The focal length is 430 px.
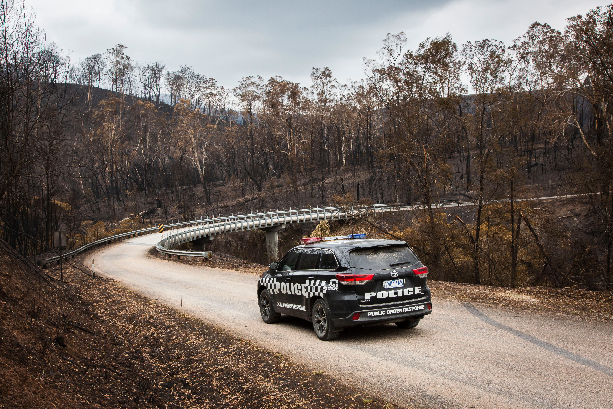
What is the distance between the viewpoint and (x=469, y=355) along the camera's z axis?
619 centimetres

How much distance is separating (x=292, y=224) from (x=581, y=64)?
34.4 m

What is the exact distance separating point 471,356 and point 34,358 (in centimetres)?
578

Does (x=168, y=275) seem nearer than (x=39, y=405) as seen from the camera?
No

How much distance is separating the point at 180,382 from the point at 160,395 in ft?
2.23

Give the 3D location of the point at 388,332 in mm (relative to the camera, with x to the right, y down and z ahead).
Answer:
(1492, 2343, 7789)

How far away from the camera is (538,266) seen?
2231 cm

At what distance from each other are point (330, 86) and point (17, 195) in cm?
4999

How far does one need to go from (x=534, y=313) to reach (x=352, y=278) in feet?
14.5

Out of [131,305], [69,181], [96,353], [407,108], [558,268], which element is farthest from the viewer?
[69,181]

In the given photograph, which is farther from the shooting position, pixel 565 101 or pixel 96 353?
pixel 565 101

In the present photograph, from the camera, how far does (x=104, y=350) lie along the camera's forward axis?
737 cm

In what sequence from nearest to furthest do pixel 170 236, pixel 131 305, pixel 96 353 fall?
pixel 96 353 → pixel 131 305 → pixel 170 236

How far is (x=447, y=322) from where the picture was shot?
8.33 meters

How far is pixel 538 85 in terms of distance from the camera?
51.8m

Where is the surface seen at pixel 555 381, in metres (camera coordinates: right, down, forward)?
(2.91, 2.06, 4.98)

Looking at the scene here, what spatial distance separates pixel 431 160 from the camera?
24.0 m

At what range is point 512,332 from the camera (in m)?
7.31

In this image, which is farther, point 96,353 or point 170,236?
point 170,236

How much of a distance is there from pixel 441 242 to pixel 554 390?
19.8 meters

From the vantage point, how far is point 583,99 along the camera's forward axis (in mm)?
35281

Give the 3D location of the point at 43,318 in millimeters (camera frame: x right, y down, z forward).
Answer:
(-4452, 1927, 7223)

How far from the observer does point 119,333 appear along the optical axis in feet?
31.5
